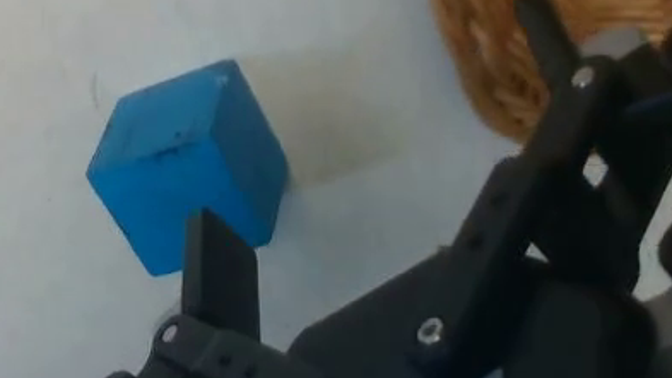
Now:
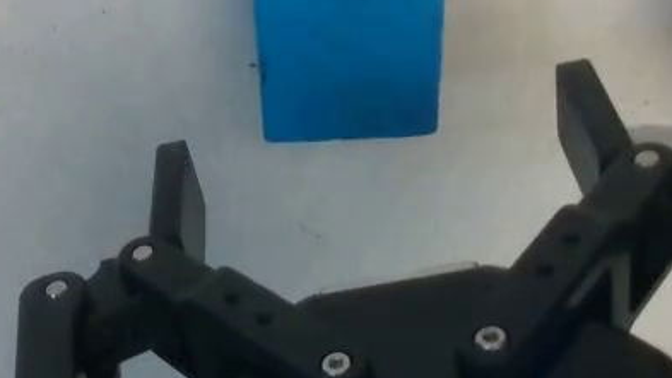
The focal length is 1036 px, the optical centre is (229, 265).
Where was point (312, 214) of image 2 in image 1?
[272, 309]
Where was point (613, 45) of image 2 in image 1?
[437, 124]
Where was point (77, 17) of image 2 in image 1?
[34, 207]
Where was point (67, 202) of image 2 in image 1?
[89, 339]
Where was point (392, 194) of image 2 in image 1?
[326, 279]
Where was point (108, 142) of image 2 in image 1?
[96, 289]
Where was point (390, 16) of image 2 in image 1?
[187, 170]
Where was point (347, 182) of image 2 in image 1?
[286, 278]
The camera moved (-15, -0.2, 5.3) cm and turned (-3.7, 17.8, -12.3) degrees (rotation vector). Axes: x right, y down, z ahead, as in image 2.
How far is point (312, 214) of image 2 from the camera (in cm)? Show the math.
Match in image 1: (272, 309)
Lens distortion: small
Without the rotation = (272, 309) rotated by (3.7, -17.8, 12.3) degrees = (-58, 215)
Parallax in x = -58 - 312 = -370 px
Pixels from centre = -58 - 229 = -287 px
Depth = (focal length * move right - pixels from centre * move ahead) / parallax = (1036 * (-15) - (-287) * 5.3) / (-370) = (-15540 - (-1521.1)) / (-370) = -14018.9 / (-370) = 37.9 cm
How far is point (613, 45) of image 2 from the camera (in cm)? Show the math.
Match in image 1: (437, 124)
Lens distortion: small
Without the rotation = (437, 124) rotated by (3.7, -17.8, 12.3) degrees = (147, 71)
Parallax in x = 147 - 613 = -466 px
Pixels from centre = 147 - 229 = -82 px
Depth = (focal length * move right - pixels from centre * move ahead) / parallax = (1036 * (-15) - (-82) * 5.3) / (-466) = (-15540 - (-434.6)) / (-466) = -15105.4 / (-466) = 32.4 cm
